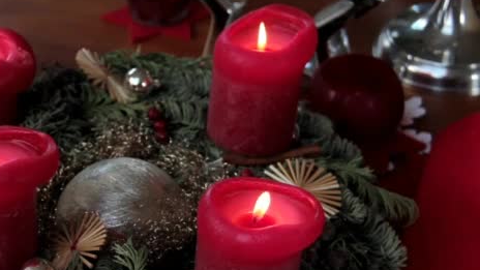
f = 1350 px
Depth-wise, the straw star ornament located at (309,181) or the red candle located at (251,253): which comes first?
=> The red candle
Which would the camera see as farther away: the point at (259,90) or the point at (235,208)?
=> The point at (259,90)
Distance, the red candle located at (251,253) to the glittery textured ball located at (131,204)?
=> 12.1 centimeters
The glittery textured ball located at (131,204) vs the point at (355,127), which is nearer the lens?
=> The glittery textured ball located at (131,204)
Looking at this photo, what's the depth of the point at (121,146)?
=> 90.6 centimeters
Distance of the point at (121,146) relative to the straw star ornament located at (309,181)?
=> 13.5 centimeters
